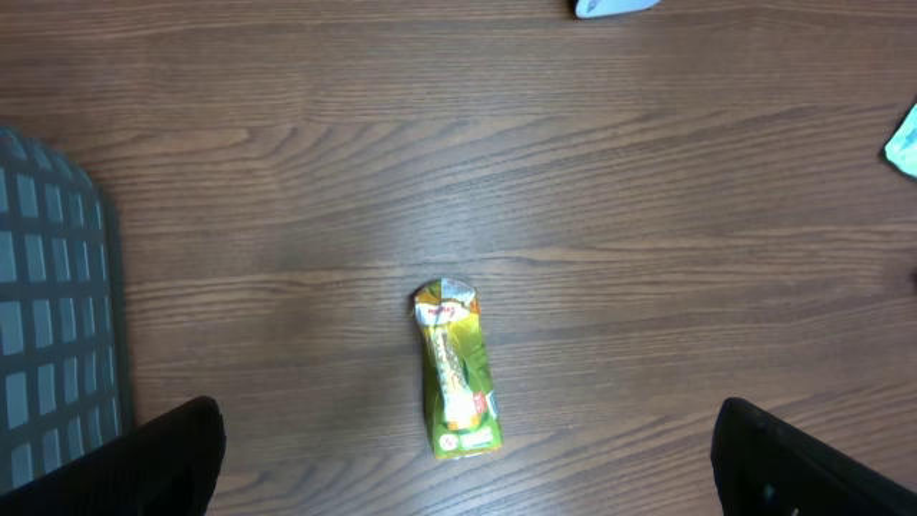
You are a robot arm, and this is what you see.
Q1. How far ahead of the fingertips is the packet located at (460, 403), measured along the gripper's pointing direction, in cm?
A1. 20.1 cm

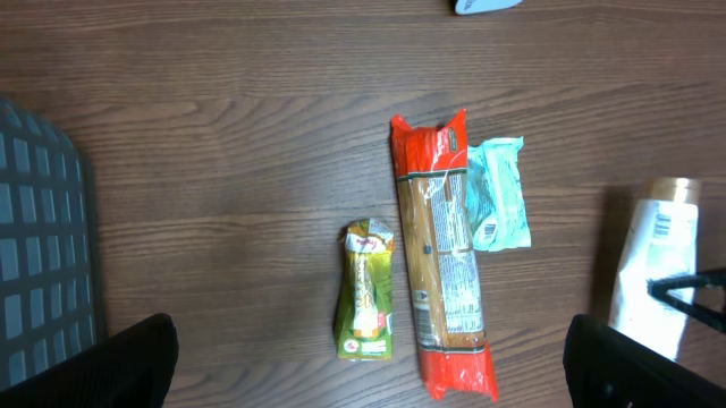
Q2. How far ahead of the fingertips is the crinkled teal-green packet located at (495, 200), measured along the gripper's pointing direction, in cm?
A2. 28.7 cm

